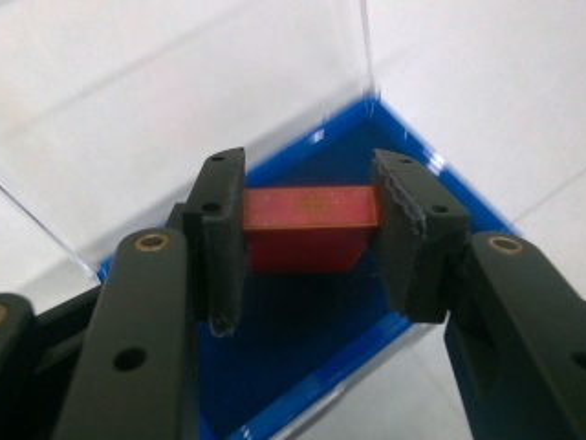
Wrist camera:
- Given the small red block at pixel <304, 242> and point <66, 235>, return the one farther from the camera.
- point <66, 235>
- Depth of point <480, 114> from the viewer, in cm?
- 18.5 centimetres
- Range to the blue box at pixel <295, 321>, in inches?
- 5.4 inches
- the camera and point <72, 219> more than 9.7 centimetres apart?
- yep
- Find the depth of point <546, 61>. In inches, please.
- 7.7 inches
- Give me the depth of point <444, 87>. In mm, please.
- 191 millimetres
